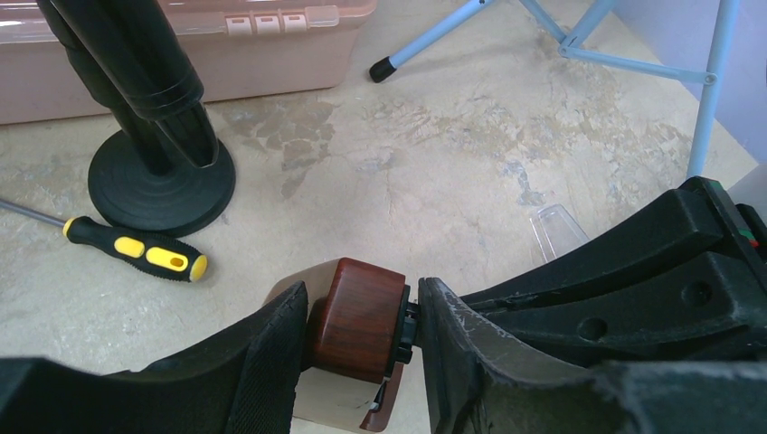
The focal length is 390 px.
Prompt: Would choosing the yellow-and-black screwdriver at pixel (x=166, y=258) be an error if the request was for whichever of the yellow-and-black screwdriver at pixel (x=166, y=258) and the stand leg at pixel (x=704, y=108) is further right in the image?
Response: yes

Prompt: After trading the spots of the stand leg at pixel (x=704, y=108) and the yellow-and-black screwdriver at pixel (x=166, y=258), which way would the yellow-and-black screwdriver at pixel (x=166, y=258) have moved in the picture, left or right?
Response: right

